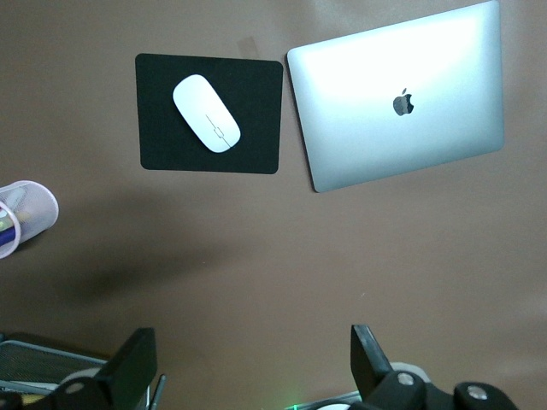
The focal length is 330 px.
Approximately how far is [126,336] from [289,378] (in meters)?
0.31

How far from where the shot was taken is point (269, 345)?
0.60 metres

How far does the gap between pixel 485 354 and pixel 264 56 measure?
0.67m

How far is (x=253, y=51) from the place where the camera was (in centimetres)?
45.9

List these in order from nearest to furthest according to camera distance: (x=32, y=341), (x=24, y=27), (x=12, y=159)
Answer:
(x=24, y=27), (x=12, y=159), (x=32, y=341)

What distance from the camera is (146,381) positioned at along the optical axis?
0.14 m

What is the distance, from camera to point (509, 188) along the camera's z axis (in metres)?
0.54

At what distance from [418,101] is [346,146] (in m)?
0.12

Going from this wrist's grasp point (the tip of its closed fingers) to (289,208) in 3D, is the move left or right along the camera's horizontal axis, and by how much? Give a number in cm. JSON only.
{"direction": "right", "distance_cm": 3.1}

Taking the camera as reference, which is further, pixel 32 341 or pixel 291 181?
pixel 32 341

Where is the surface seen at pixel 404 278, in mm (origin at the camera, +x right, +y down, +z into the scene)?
(223, 121, 574)

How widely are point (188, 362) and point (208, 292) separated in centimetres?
15.1

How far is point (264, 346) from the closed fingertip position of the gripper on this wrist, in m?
0.47

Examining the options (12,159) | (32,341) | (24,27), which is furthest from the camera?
(32,341)

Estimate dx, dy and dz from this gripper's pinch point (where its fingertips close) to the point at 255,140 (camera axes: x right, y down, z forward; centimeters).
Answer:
(-2.1, -16.4, 32.9)

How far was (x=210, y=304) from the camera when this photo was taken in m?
0.57

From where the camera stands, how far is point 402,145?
0.50 metres

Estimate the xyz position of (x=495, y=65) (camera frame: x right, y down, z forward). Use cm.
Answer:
(31.8, -20.8, 47.6)

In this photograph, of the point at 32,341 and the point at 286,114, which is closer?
the point at 286,114

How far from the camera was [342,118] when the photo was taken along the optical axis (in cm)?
48.3

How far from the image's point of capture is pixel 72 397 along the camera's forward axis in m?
0.10

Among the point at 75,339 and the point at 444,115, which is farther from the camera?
the point at 75,339

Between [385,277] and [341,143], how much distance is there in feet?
0.81

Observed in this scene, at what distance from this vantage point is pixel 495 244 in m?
0.56

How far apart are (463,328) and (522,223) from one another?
8.54 inches

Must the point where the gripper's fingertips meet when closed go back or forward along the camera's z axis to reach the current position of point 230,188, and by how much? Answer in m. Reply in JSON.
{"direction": "forward", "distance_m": 0.348}

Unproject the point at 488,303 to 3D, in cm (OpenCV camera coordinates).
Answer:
(38.7, 17.3, 59.8)
